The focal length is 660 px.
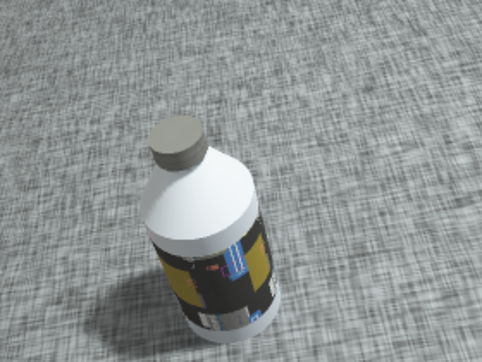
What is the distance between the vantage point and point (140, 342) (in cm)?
44.2

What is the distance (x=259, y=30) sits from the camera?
0.683 m

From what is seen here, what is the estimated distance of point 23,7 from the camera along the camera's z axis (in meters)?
0.827

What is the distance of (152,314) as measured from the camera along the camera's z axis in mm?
457

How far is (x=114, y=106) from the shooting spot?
0.639 metres

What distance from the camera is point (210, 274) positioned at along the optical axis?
378mm

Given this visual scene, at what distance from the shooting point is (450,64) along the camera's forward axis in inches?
23.07

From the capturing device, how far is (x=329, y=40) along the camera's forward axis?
646mm

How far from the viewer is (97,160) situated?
585mm
